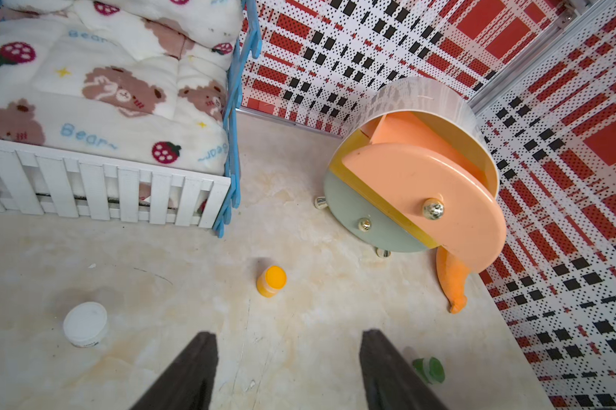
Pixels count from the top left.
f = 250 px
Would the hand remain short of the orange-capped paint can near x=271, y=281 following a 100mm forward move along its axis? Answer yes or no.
Yes

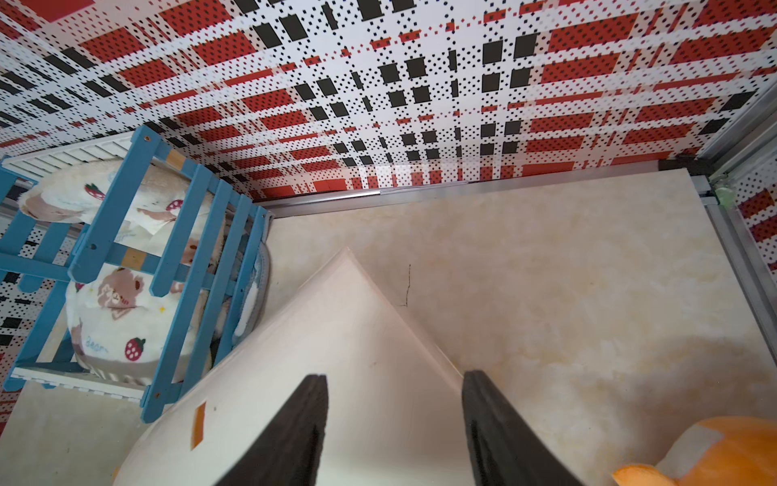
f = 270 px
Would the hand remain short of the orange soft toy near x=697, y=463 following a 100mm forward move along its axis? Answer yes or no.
No

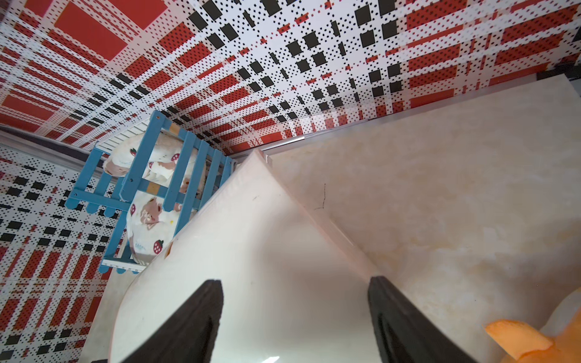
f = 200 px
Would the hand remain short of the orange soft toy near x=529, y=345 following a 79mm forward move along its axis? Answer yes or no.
No

